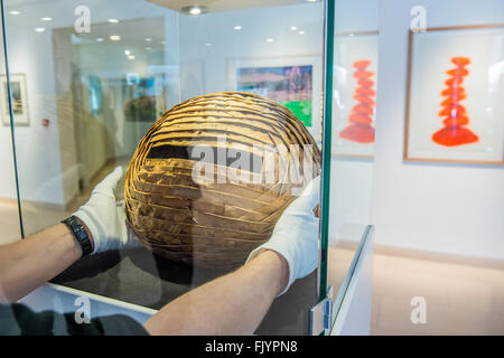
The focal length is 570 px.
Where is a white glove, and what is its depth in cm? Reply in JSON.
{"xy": [297, 234], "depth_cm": 93.3}
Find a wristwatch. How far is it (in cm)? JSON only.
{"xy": [80, 234], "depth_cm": 96.0}
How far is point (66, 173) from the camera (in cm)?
92.7
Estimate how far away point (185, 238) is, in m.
0.846
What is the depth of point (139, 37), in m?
0.887
